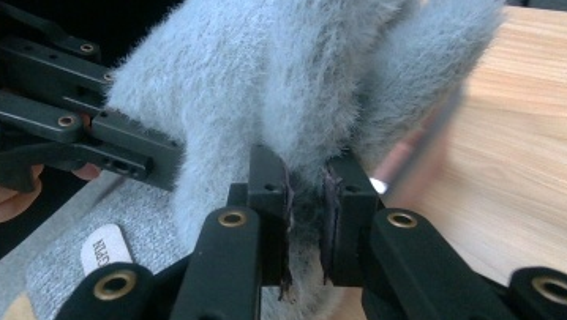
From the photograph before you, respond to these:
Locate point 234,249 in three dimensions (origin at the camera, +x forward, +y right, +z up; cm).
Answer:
(6.1, -0.9, -1.6)

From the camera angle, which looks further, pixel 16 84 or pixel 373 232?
pixel 16 84

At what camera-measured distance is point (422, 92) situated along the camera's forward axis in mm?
91

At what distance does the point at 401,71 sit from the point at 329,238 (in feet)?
0.16

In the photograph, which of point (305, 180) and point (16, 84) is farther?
point (16, 84)

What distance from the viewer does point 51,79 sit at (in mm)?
134

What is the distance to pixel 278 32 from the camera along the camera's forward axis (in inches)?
3.58

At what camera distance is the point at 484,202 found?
26.1cm

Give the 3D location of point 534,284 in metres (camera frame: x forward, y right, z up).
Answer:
(0.058, 0.040, -0.020)

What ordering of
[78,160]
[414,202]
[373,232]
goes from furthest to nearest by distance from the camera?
[414,202] > [78,160] > [373,232]

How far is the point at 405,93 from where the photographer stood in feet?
0.30

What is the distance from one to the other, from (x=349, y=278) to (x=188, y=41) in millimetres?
79

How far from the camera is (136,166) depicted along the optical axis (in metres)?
0.12

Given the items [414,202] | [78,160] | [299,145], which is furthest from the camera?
[414,202]

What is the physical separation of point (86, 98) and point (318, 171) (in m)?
0.11

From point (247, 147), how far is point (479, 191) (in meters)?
0.22

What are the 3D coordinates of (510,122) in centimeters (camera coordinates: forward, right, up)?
(29.0, 18.6, 3.1)

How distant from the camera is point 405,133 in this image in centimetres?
9.7

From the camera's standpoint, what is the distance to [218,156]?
0.12 metres

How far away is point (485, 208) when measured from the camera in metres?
0.26

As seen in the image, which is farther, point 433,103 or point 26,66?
point 26,66

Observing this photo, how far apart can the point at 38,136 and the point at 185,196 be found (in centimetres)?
5.4

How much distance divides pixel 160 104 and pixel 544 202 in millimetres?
262
